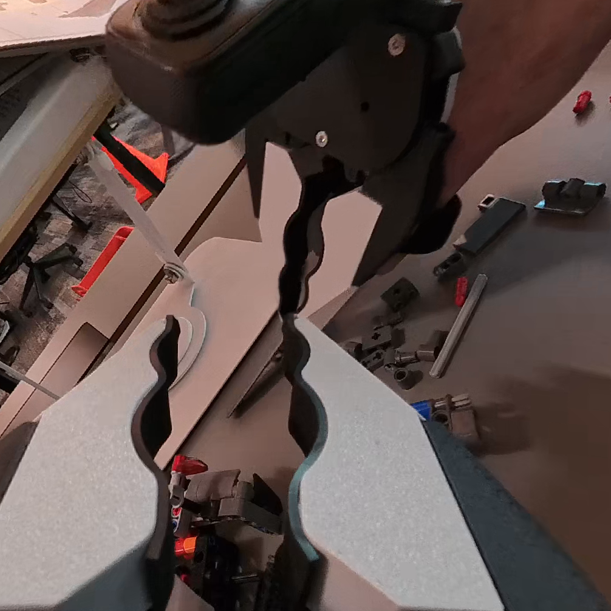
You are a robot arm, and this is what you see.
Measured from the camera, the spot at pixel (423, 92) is seventeen centimetres away.
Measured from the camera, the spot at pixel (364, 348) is twenty-six centimetres away.
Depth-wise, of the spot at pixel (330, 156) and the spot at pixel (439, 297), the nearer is the spot at pixel (330, 156).
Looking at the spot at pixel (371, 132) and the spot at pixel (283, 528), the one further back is the spot at pixel (283, 528).
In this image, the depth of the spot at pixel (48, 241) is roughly four hundred thirty-six centimetres.
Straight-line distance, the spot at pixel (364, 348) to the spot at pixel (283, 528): ten centimetres.
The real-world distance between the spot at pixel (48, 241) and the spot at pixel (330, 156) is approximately four hundred eighty-two centimetres.
